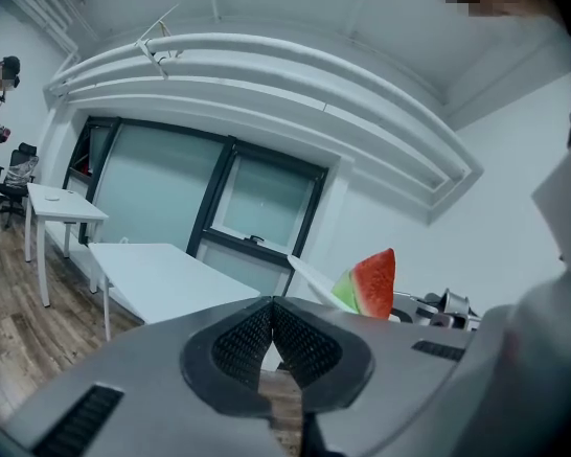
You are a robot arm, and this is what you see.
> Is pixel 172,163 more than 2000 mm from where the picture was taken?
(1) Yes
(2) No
2
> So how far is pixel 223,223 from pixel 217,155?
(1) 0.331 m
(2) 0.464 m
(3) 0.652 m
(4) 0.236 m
3
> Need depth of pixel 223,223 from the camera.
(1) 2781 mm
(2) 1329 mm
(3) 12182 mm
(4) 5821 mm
2
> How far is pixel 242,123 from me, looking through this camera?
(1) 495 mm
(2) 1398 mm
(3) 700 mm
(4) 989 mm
4
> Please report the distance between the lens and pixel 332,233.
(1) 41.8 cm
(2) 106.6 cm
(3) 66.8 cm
2
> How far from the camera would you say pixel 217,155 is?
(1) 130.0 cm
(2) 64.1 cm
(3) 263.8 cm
1
